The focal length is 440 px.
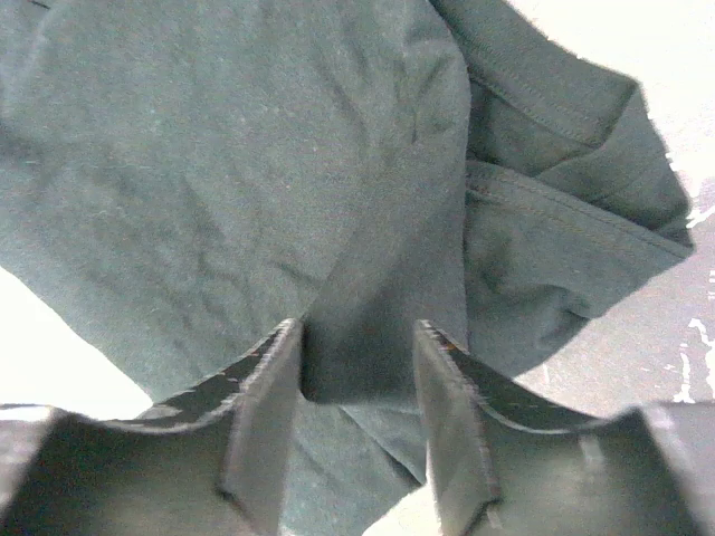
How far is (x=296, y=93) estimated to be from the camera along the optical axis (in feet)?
0.56

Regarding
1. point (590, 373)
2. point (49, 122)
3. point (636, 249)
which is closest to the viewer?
point (636, 249)

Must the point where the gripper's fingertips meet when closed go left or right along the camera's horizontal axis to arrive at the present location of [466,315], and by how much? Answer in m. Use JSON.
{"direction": "right", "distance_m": 0.043}

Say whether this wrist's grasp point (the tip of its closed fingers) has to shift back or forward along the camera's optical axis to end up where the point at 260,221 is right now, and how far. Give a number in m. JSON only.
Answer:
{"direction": "forward", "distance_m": 0.036}

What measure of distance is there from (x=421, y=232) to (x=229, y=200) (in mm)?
86

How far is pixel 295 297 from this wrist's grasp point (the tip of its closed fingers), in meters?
0.05

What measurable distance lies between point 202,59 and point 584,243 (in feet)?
0.54

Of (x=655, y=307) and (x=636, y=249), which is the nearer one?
(x=636, y=249)

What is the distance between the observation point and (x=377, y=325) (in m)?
0.15

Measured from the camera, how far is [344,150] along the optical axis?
17.6 centimetres

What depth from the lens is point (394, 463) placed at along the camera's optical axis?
0.624 feet

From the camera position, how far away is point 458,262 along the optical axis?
16.5cm

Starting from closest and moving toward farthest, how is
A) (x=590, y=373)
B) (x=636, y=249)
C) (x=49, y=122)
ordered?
(x=636, y=249), (x=49, y=122), (x=590, y=373)

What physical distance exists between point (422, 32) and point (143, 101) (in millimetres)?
115

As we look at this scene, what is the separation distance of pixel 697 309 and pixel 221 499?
20.8cm

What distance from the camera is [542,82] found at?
17.3 centimetres

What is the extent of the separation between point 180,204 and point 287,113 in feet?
0.20

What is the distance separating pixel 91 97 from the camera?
177mm

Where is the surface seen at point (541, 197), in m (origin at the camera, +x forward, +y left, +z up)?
(0.167, -0.069, 0.029)

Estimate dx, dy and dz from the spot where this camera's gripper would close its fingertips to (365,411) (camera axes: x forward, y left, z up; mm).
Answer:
(32, -3, -38)

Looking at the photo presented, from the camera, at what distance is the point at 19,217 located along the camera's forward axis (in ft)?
0.60

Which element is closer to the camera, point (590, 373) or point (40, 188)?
point (40, 188)

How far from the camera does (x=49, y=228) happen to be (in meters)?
0.18

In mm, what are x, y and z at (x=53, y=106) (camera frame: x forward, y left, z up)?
(179, 128, 69)

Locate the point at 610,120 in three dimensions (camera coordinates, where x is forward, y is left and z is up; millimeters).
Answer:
(174, -100, 61)

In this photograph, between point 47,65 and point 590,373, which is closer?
point 47,65

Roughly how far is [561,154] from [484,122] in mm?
34
